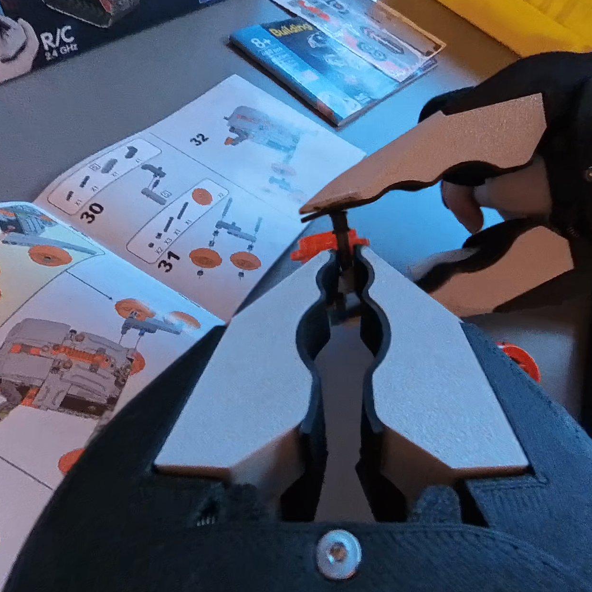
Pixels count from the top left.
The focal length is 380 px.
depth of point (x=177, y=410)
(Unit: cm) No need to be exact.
Somewhere near 8 centimetres.
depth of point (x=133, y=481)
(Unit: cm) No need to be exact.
Somewhere near 7 centimetres.
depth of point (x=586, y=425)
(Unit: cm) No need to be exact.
Somewhere near 22 centimetres.
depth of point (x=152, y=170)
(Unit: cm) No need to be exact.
Somewhere near 25 centimetres.
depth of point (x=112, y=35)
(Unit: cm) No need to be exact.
Somewhere near 30 centimetres.
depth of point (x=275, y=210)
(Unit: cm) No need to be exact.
Somewhere near 25 centimetres.
